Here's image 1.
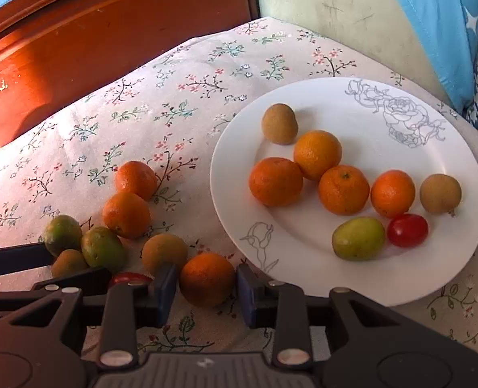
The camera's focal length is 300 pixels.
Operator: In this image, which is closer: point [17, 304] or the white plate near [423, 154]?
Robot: It's point [17, 304].
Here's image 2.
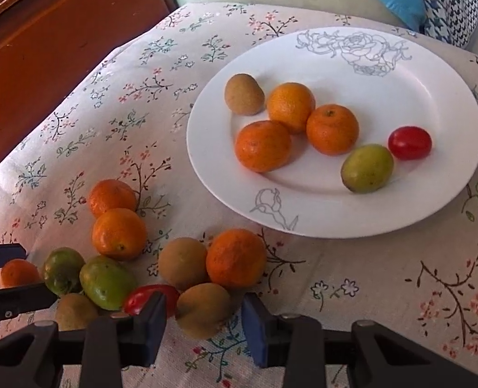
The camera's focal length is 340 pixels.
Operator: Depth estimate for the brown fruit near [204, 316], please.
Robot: It's roughly 15.0 centimetres from the lens.
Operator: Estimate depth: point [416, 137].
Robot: 17.6 centimetres.
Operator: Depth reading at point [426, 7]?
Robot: Estimated at 30.0 centimetres.
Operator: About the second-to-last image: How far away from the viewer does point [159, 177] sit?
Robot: Point [159, 177] sits about 23.5 centimetres away.
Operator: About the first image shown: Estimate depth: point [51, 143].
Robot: Approximately 29.3 centimetres.
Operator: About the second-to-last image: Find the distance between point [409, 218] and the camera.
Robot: 15.3 centimetres.
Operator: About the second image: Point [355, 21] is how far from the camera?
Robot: The camera is 28.8 centimetres from point [355, 21].
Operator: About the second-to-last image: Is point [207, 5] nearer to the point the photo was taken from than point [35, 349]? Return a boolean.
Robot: false
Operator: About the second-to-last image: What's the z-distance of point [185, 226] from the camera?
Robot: 20.0 centimetres, roughly.
